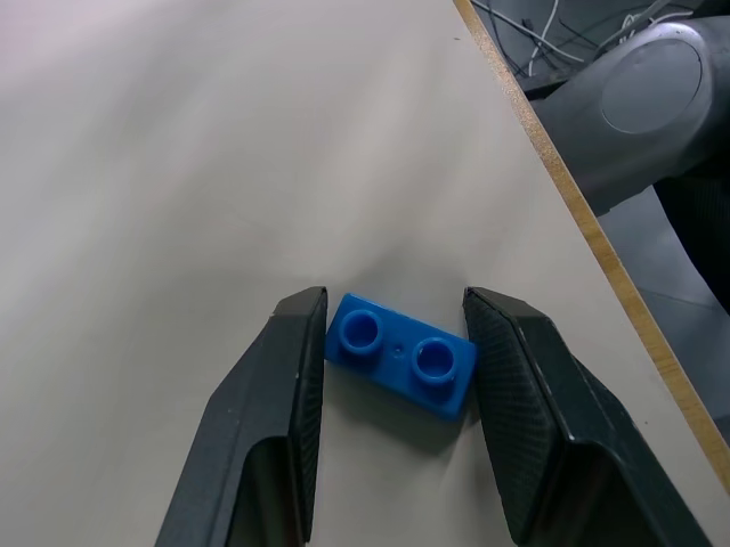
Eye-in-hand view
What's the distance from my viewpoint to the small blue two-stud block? It's roughly 9.2 cm from the lens.
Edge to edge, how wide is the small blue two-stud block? The small blue two-stud block: about 1.5 cm.
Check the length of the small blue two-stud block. Roughly 3.1 cm.
